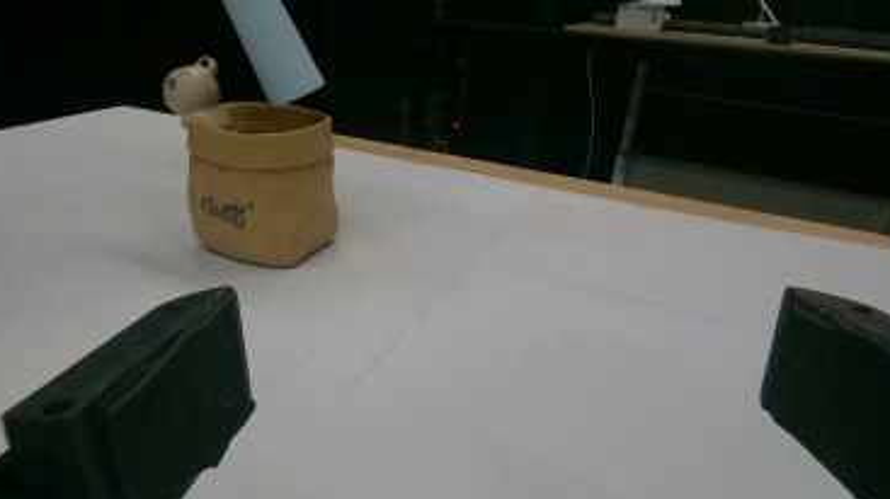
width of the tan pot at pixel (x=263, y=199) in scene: 7.7 cm.
